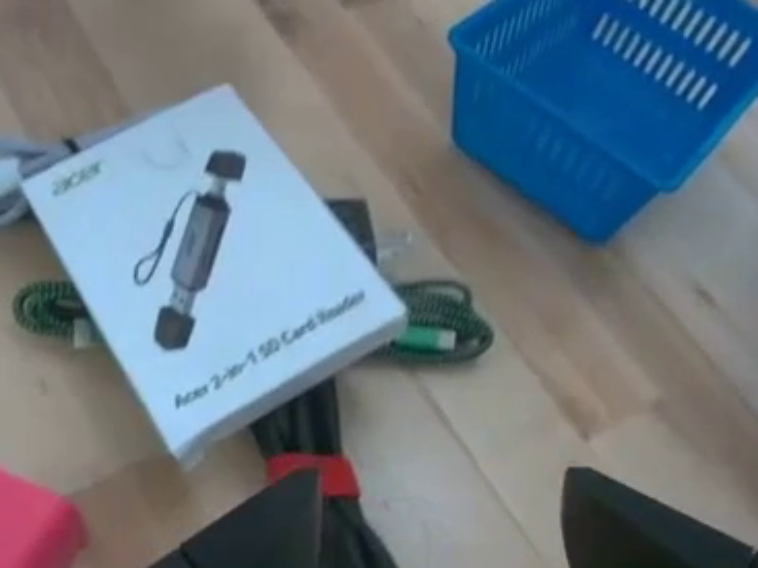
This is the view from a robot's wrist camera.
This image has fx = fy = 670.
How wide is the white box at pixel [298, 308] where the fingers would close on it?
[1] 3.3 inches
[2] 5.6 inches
1
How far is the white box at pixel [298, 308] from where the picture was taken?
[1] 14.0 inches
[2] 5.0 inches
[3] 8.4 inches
3
